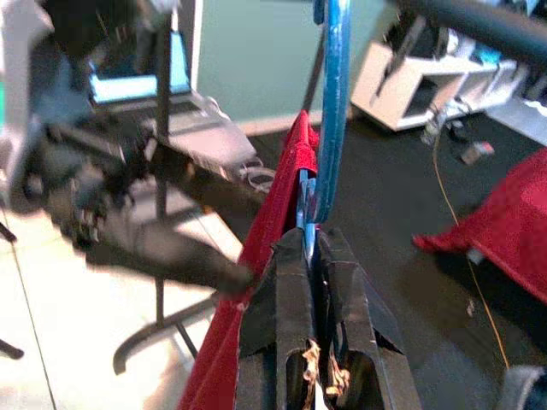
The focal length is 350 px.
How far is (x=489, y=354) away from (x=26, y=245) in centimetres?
143.2

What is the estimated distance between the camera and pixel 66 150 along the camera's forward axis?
143 millimetres

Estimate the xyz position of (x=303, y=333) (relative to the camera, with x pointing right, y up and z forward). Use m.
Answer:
(0.006, -0.025, 0.065)

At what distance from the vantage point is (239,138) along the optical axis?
1.083 metres

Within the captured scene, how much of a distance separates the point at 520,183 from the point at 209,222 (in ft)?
3.386

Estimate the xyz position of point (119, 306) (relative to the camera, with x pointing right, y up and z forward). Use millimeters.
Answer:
(-421, -290, 946)

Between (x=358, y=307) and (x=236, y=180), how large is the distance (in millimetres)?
135

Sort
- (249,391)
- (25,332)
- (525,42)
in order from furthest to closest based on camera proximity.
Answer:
(25,332)
(525,42)
(249,391)

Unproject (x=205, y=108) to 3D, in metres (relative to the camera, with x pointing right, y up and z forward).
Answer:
(-0.218, 0.296, 1.121)

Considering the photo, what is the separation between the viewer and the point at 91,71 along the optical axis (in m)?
0.151

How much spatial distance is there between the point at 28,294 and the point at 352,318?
1119mm

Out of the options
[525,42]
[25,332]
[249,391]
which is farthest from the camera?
[25,332]

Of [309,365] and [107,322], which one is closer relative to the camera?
[309,365]

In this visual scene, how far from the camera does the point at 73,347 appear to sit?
85.4cm

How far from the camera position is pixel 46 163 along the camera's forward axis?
0.139m

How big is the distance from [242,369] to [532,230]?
4.020 ft

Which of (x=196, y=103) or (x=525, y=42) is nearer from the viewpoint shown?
(x=525, y=42)

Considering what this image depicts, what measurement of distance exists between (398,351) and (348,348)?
1.1cm

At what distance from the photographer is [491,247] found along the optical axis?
108.0 centimetres

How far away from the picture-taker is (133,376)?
2.755 ft

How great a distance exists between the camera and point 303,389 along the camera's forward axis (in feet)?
0.200

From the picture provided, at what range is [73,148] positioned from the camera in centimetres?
14.5
